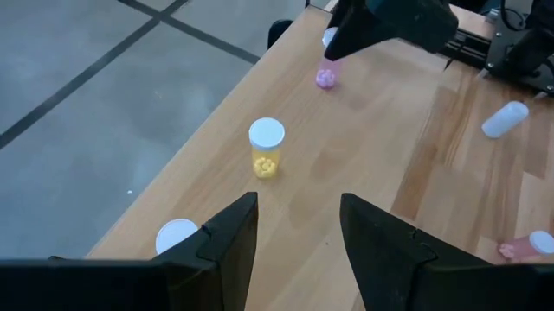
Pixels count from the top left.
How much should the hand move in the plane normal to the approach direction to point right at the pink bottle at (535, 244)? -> 29.3 cm right / 15.4 cm down
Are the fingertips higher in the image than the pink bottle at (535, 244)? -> yes
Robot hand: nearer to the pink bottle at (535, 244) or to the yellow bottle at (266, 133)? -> the yellow bottle
